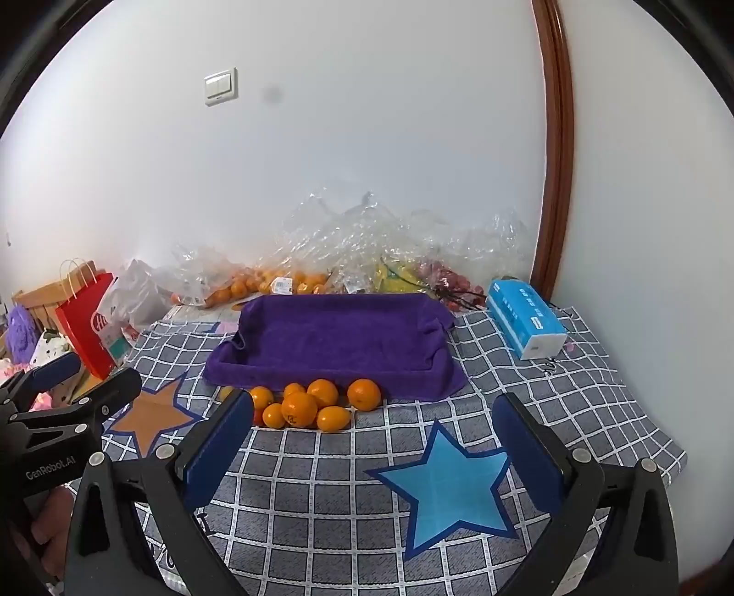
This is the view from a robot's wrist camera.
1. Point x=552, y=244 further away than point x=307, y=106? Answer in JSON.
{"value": true}
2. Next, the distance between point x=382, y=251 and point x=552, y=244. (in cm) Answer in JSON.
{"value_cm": 44.4}
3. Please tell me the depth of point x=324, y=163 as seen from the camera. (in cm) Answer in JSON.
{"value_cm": 55.4}
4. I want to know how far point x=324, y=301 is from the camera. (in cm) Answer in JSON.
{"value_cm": 53.3}
